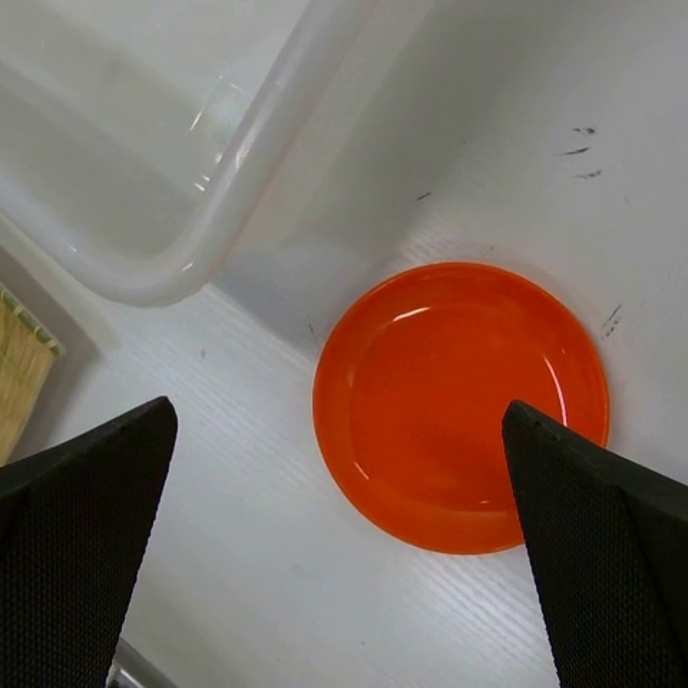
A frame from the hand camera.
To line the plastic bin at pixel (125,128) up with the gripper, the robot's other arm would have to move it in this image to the right.
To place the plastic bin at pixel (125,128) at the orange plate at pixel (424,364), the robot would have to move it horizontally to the right in the image.
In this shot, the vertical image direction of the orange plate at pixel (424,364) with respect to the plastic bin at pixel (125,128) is down.
